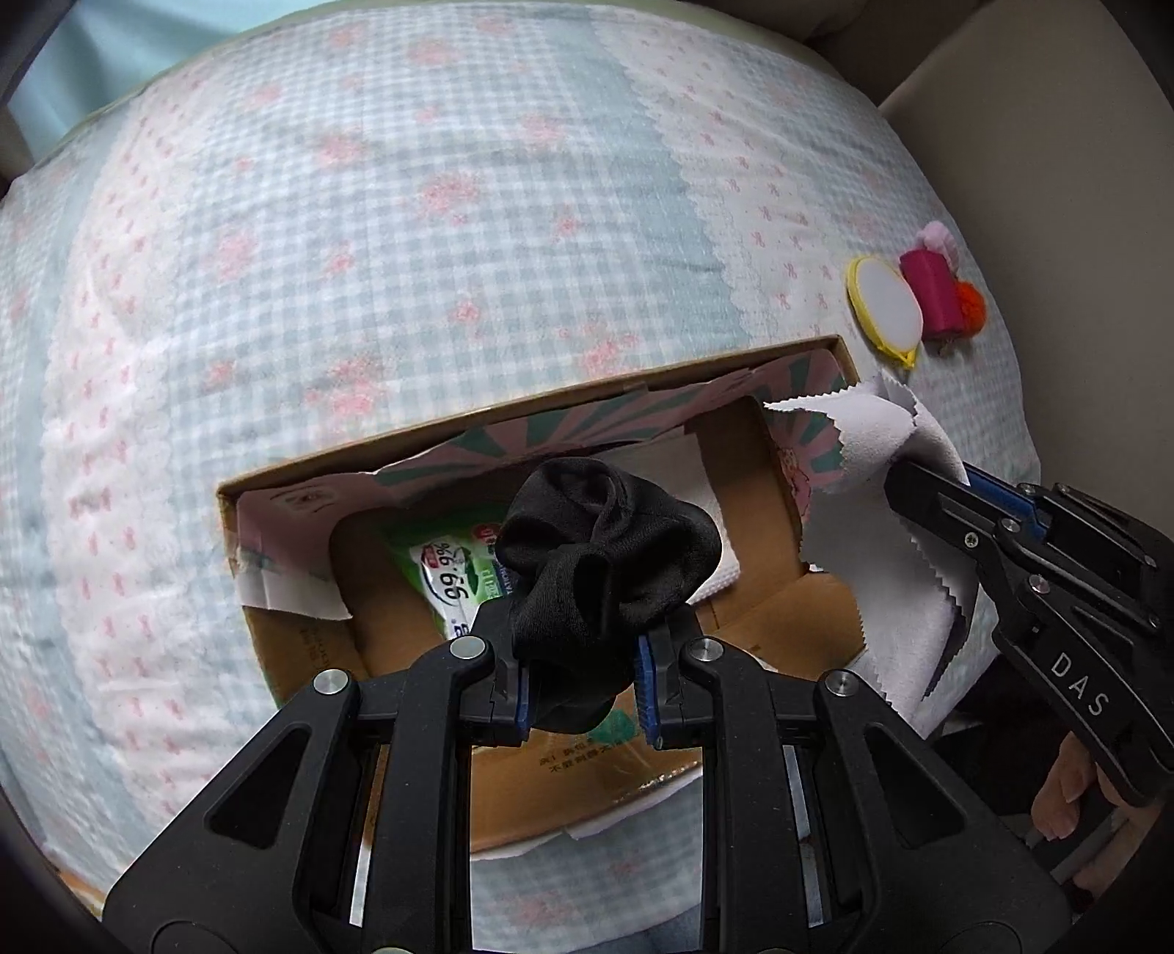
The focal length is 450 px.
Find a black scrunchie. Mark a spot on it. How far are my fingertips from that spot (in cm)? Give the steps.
Where the fingertips would meet: pixel (586, 567), depth ≈ 13.1 cm
Black scrunchie: pixel (601, 551), depth ≈ 8.5 cm
Ahead = object depth - fingertip depth = 8.5 - 13.1 = -4.6 cm
Right of the fingertips ≈ 0.3 cm
Down from the fingertips ≈ -1.5 cm
Distance = √(ahead² + right² + down²) = √((-4.6)² + 0.3² + (-1.5)²) = 4.8 cm
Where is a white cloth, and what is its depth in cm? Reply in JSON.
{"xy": [910, 584], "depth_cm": 12.3}
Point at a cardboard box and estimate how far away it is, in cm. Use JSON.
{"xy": [792, 617], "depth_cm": 24.1}
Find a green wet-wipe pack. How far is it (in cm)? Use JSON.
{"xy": [446, 558], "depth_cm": 20.6}
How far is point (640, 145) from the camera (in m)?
0.332
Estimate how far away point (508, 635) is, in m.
0.087
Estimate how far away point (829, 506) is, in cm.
14.4
